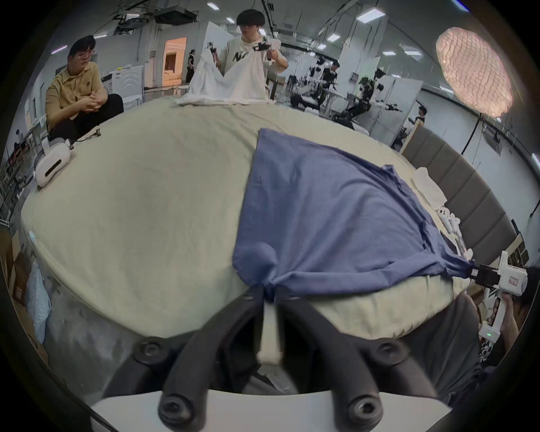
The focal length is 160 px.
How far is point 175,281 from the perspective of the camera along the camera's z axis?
14.0 centimetres

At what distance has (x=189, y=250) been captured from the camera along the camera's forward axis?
16.7cm

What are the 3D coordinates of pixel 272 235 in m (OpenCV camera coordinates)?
(0.003, 0.025, 0.203)

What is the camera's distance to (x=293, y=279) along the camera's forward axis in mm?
144

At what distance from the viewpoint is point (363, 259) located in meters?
0.212

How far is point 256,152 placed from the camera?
13.33 inches

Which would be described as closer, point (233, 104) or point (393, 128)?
point (233, 104)

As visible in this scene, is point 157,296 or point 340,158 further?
point 340,158

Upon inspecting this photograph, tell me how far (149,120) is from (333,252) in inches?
27.54

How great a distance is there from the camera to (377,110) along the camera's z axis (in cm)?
250.5

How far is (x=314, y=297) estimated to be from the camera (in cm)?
16.0

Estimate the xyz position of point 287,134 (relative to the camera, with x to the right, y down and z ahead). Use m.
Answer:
(0.056, -0.262, 0.467)

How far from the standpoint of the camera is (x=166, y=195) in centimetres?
21.1

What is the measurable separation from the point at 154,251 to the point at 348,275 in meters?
0.229

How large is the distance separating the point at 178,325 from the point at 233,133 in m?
0.437

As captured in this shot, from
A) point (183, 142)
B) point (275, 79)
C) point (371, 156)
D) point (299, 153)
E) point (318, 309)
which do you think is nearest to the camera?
point (318, 309)

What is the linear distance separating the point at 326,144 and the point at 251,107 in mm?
424

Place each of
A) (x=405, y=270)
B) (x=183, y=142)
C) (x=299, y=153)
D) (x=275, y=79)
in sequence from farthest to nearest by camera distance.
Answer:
(x=275, y=79) → (x=299, y=153) → (x=183, y=142) → (x=405, y=270)

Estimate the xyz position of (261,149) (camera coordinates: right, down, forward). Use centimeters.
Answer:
(-2.0, -15.6, 35.3)

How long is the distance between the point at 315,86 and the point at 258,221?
434.0cm

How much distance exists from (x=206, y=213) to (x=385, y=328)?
294 millimetres

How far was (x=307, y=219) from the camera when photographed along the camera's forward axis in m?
0.237

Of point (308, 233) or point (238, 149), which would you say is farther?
point (238, 149)
